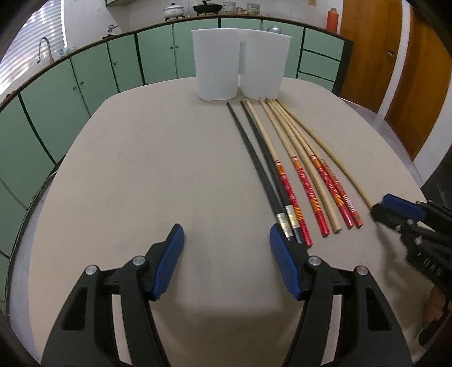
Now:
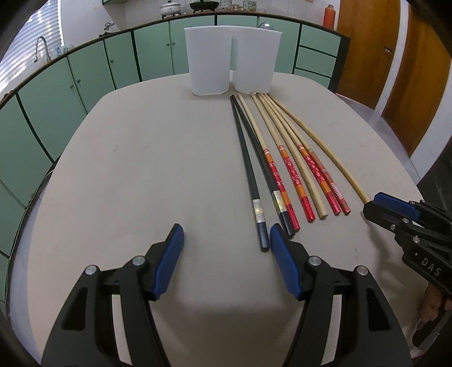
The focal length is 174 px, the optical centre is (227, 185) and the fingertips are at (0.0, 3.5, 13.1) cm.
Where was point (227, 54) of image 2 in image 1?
[235, 58]
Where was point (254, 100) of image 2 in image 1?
[263, 106]
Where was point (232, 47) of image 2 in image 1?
[240, 51]
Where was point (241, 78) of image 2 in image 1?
[249, 82]
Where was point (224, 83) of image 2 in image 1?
[232, 87]
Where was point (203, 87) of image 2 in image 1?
[210, 92]
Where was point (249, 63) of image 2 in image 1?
[258, 67]
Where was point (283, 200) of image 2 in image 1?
[296, 215]
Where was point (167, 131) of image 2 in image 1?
[174, 137]
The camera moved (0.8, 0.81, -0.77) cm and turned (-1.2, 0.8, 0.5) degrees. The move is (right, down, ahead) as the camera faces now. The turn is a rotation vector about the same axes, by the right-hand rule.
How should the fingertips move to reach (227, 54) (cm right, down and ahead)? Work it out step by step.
Match in image 1: (235, 58)
Lens distortion: too large to triangulate
Depth: about 21.2 cm
Right of the camera: about 0.0 cm
Down from the camera: about -20.0 cm
From the fingertips = (right, down, depth) - fingertips = (0.0, -20.0, 21.2) - (0.0, 3.5, 13.1) = (0.0, -23.5, 8.1) cm
Would closing now pinch that exact spot? no
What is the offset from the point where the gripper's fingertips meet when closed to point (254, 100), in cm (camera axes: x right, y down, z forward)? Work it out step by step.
Match in image 1: (263, 106)
Lens distortion: small
Corrected for the turn = (263, 106) rotated by (1.2, -0.8, -0.5) degrees = (260, 101)
Parallax in x = 260 - 254 = 6 px, too small to triangulate
Depth: about 25.3 cm
Right of the camera: about 4.3 cm
Down from the camera: about -13.5 cm
From the fingertips = (right, down, depth) - fingertips = (4.3, -13.5, 25.3) - (0.0, 3.5, 13.1) = (4.3, -17.0, 12.2) cm
Would closing now pinch that exact spot? no
